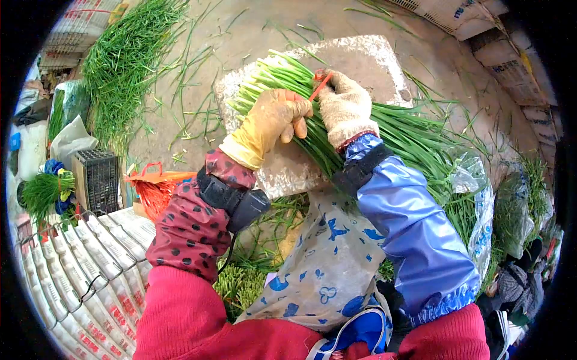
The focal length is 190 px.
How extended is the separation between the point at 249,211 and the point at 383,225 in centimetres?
17.7

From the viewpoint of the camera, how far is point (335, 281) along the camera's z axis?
0.213 meters

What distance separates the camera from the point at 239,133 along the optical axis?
8.63 inches

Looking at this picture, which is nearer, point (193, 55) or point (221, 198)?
point (221, 198)

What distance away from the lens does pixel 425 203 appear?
17.6cm

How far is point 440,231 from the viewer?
0.500 feet

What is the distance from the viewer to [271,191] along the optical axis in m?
0.403

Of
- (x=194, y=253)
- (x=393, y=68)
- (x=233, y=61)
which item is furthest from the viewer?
(x=233, y=61)

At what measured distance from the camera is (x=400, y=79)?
0.307 metres

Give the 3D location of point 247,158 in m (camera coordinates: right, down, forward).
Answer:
(-0.048, -0.032, 0.220)

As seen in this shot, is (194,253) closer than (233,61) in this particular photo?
Yes

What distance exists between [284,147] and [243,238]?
55.6cm

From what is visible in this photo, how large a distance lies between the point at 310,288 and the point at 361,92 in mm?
289

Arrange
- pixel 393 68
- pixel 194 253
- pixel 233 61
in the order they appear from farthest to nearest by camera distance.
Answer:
pixel 233 61
pixel 393 68
pixel 194 253

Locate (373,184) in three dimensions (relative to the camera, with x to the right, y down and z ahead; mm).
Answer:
(112, 0, 222)

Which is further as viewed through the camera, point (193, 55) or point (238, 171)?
point (193, 55)

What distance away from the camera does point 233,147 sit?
0.704ft

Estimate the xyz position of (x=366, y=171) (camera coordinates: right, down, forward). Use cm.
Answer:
(10.5, -1.8, 23.2)

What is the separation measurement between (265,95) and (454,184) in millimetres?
577

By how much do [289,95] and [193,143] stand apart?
63.3cm

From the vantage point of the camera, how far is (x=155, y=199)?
0.528 meters

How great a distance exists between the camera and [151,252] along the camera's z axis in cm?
17.7

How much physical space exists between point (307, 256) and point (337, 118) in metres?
0.222
